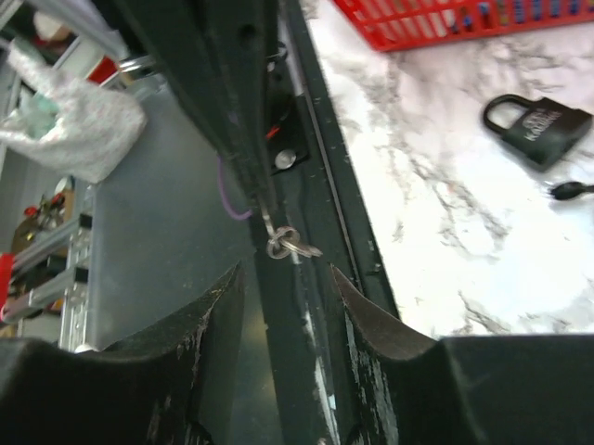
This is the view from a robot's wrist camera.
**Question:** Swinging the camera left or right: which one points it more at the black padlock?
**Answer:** Right

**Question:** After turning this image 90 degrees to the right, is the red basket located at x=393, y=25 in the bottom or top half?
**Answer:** Bottom

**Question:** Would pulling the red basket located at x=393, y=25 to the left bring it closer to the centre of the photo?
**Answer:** Yes

